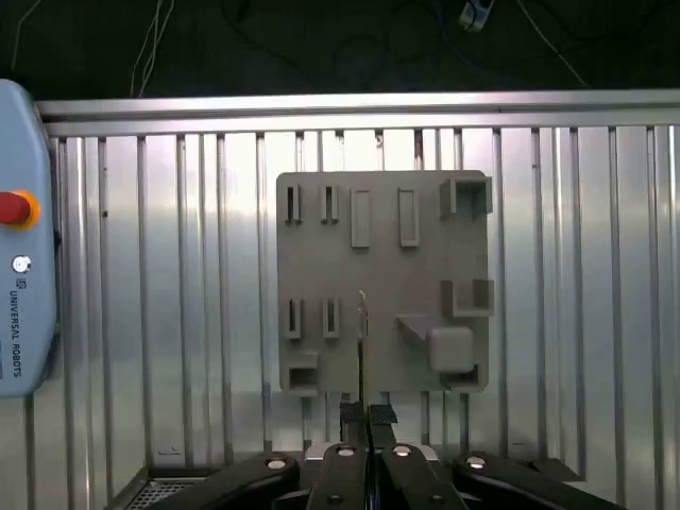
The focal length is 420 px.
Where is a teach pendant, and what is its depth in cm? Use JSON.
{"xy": [22, 245], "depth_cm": 38.6}
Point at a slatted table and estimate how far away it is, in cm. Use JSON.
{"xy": [594, 266], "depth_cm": 42.4}
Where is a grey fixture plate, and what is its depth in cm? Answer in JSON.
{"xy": [318, 255], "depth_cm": 41.4}
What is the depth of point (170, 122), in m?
0.419
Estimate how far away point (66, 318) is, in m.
0.418
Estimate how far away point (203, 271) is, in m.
0.422
